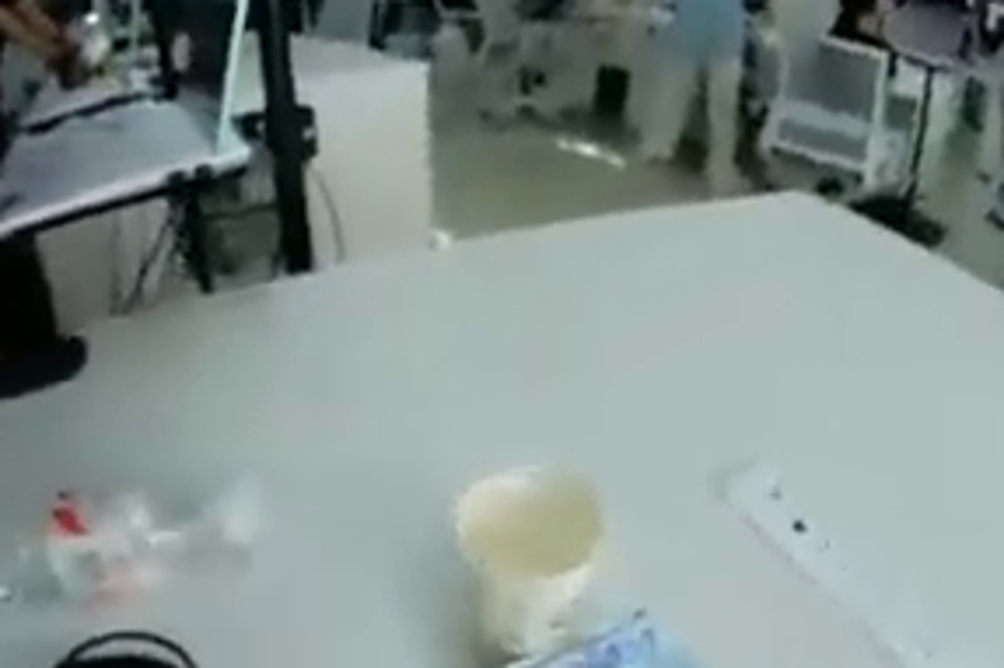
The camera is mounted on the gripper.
The cup measures 2 in across.
The span of the cup along its longest direction is 3 in.
The camera sees the cup at a depth of 13 in.
